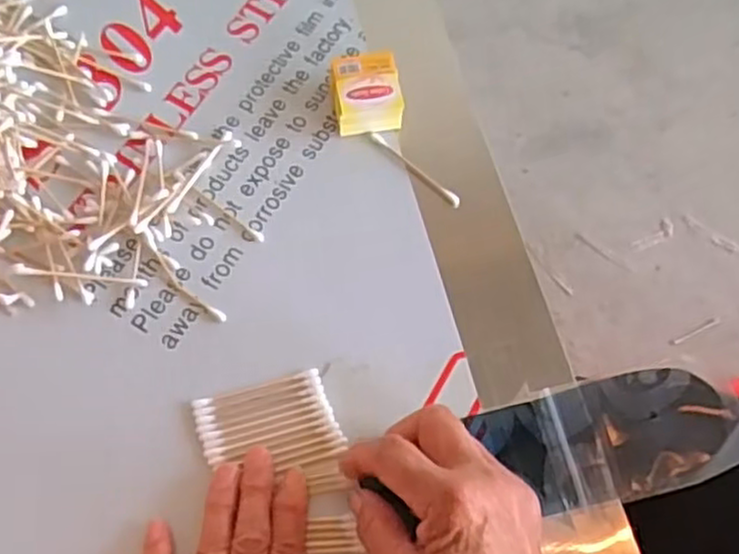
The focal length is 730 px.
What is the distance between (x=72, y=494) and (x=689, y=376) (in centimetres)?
33.6

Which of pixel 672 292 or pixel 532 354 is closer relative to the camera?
pixel 532 354

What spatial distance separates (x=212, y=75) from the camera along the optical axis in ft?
1.598

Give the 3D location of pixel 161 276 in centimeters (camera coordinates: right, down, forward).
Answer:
(-12.3, 0.0, 42.8)

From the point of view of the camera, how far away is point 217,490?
37.0 cm

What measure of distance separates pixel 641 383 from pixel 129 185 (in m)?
0.319

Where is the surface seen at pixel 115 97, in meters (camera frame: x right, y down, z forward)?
(-0.166, -0.117, 0.472)

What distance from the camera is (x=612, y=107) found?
104.1 cm

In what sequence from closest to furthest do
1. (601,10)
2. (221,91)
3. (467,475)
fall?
(467,475)
(221,91)
(601,10)

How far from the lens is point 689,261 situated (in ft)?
3.139

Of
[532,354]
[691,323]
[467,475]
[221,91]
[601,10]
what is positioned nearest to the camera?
[467,475]

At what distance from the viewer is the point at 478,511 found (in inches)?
12.71

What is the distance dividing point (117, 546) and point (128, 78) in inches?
11.51

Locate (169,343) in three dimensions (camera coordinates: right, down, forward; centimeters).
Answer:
(-11.5, 3.8, 41.4)

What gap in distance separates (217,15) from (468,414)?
0.319 metres

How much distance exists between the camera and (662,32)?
3.594 feet

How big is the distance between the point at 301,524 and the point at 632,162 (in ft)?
2.647

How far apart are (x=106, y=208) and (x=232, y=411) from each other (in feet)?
0.481

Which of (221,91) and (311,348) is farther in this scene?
(221,91)

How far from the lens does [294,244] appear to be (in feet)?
1.453

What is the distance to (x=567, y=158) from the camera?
101.1 centimetres

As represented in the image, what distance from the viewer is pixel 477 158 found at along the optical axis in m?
0.469

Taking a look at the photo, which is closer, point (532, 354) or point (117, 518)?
point (117, 518)
